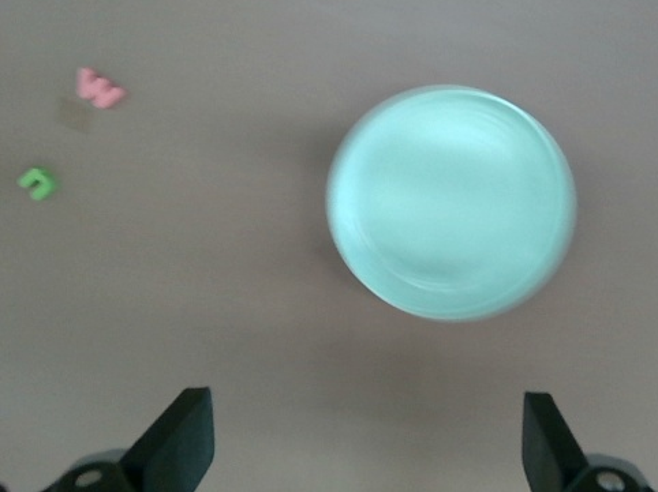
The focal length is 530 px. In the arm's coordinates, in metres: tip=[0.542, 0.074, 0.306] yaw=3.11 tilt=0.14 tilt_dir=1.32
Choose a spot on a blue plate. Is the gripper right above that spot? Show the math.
Blue plate: pixel (451, 207)
Spot straight below the gripper: (401, 192)
Gap right in the picture ≈ 0.042 m
Gap up in the picture ≈ -0.014 m
Picture right, in the arm's axes = (cos(yaw), sin(yaw)) = (cos(3.11), sin(3.11)) = (-1.000, 0.032)
Picture up, in the arm's axes = (-sin(yaw), cos(yaw)) = (-0.032, -1.000)
Move = gap right · picture right + gap up · picture up = 0.042 · (-1.000, 0.032) + (-0.014) · (-0.032, -1.000) = (-0.042, 0.015) m
Target = tip + move = (0.542, 0.074) + (-0.042, 0.015) = (0.500, 0.089) m
Length of the move = √((-0.042)² + 0.015²) = 0.045 m
Lined up (within 0.02 m)? 0.045 ≥ 0.02, so no
